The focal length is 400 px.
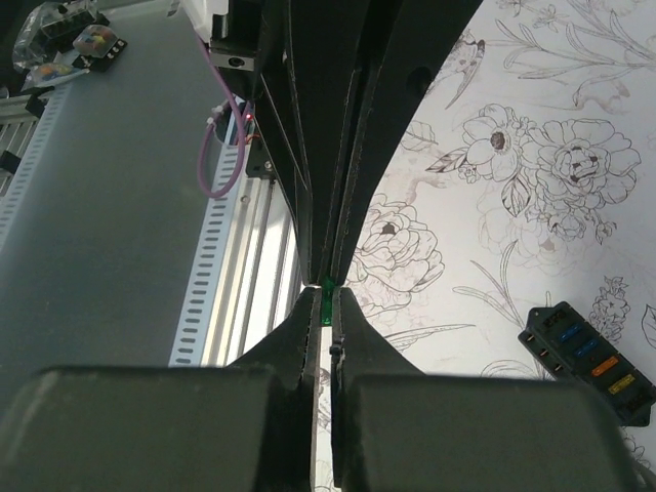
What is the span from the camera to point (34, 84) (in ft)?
2.260

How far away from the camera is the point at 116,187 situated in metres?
0.565

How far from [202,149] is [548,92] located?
42.7 cm

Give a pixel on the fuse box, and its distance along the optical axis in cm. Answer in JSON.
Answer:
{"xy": [589, 359], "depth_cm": 30.8}

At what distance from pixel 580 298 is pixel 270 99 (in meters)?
0.335

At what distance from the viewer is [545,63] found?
17.95 inches

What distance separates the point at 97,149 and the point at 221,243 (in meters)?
0.297

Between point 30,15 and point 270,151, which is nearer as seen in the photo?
point 270,151

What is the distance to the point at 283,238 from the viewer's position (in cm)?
46.5

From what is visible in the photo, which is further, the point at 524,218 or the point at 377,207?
the point at 377,207

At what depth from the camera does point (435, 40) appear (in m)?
0.108

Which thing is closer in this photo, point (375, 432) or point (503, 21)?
point (375, 432)

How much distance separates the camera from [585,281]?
35.9 cm

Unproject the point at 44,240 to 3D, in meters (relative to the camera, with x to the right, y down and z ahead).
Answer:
(-0.405, -0.011, 0.563)

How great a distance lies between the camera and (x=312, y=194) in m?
0.131

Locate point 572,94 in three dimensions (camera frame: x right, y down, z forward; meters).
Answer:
(0.261, -0.166, 0.431)

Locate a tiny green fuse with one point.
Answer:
(326,305)

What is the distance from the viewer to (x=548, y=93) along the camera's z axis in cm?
44.0

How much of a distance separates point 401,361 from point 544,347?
303mm
